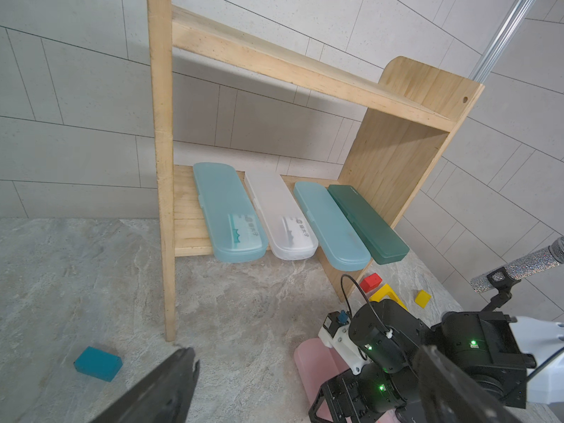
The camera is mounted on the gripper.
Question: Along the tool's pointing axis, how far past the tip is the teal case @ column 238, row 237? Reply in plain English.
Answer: Roughly 21 cm.

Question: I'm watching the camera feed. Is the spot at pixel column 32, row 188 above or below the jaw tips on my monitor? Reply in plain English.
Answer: In the image, the spot at pixel column 32, row 188 is above the jaw tips.

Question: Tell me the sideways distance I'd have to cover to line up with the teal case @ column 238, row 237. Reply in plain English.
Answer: I'd say 9 cm to the left.

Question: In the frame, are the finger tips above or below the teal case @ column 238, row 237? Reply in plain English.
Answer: The finger tips appear below the teal case @ column 238, row 237 in the frame.

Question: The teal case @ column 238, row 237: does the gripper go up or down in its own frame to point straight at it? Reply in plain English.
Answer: It's down in the gripper's frame.

